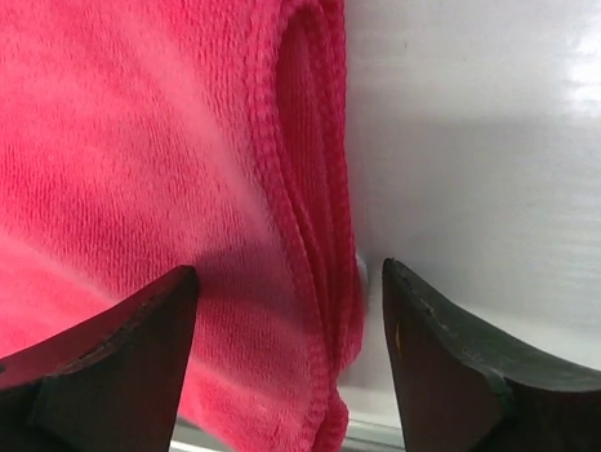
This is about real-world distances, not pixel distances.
[request] Report the point-to-point distance between pixel 485,246 and pixel 578,14. Round it. Reply in plain English.
[reply] Pixel 578,14 lies at a distance from pixel 485,246 of about 0.06 m.
[request] What's the z-distance of pixel 578,14 from the camera? Round it. Reply in plain English.
[reply] The depth of pixel 578,14 is 0.10 m.
[request] Give the 3D distance separating pixel 209,300 and pixel 259,124. Round it. Reply in plain English.
[reply] From pixel 209,300 to pixel 259,124 it is 0.06 m.
[request] Checking: how far is pixel 378,408 from my camera right now? Round it. Reply in plain English.
[reply] From the viewpoint of this photo, pixel 378,408 is 0.18 m away.
[request] Compare the depth of pixel 259,124 and pixel 485,246; which is closer to the camera? Reply in plain English.
[reply] Between pixel 485,246 and pixel 259,124, the nearer to the camera turns out to be pixel 259,124.
